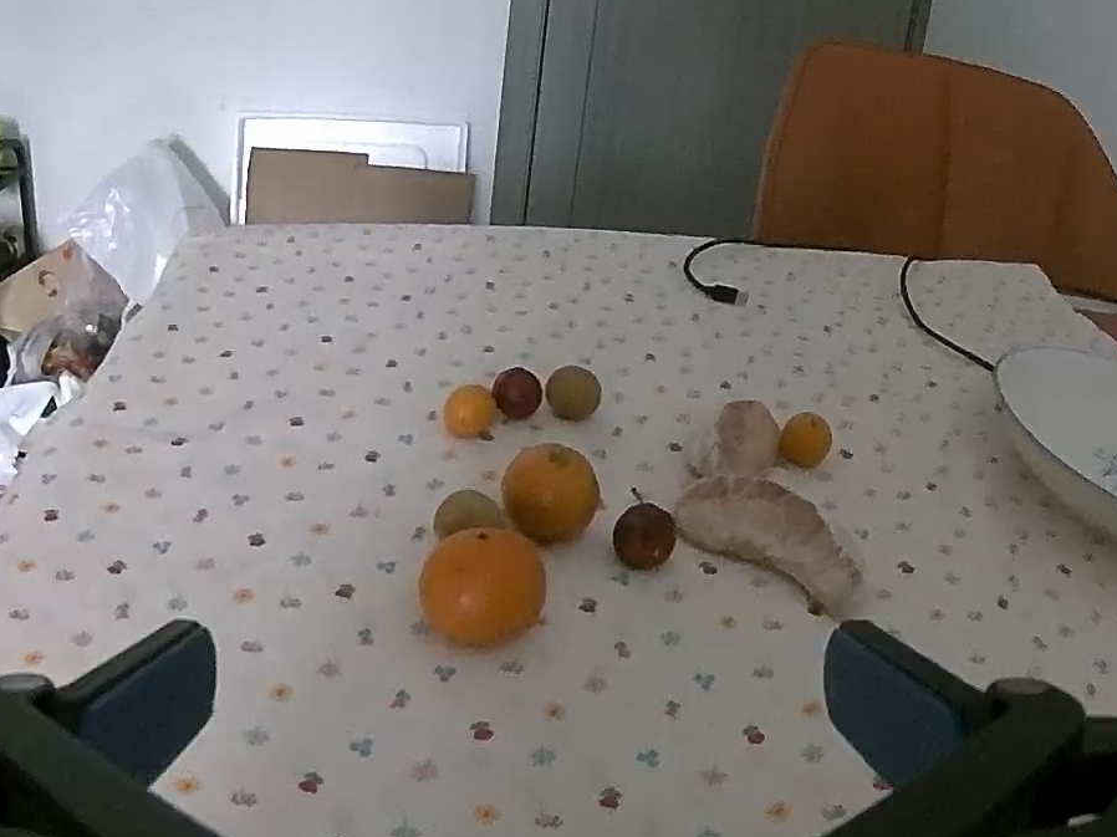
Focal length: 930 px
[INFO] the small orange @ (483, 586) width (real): 45 millimetres
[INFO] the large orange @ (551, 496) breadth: 38 millimetres
